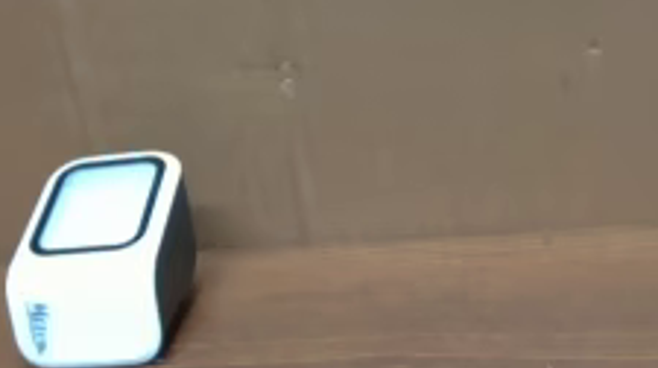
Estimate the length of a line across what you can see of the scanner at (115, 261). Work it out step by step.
True span ≈ 10.6 cm
Edge pixels: (13, 261), (194, 261)
Span in pixels = 194 − 13 = 181 px
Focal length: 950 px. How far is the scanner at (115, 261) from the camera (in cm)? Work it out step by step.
Depth = focal length × true span ÷ span in pixels = 950 × 10.6 ÷ 181 = 55.6 cm
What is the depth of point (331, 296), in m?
0.584
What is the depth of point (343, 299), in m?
0.578
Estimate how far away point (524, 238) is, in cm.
61.7
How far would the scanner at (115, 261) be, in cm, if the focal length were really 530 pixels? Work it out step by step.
Depth = focal length × true span ÷ span in pixels = 530 × 10.6 ÷ 181 = 31.0 cm
